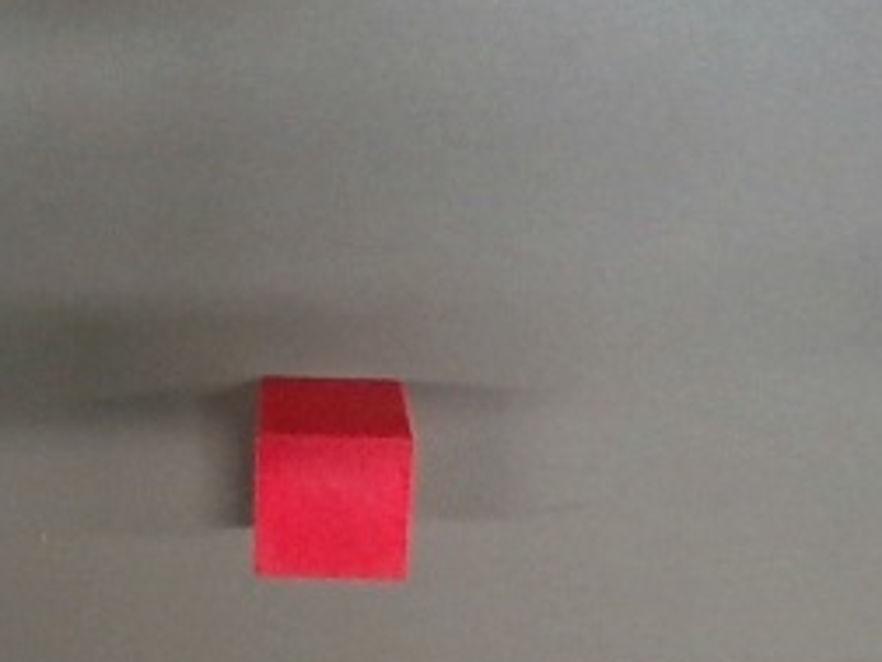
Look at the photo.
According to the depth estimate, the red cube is 302 millimeters from the camera.
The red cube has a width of 34 millimeters.
